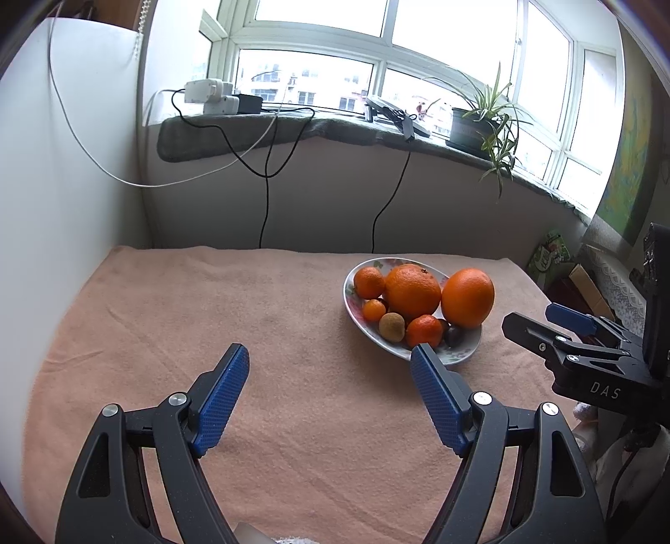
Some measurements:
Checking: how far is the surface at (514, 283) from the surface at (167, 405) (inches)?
22.3 inches
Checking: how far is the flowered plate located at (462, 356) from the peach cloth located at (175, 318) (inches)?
12.5 inches
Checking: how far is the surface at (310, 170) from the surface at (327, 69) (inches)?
36.1 inches
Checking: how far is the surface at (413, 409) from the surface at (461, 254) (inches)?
22.2 inches
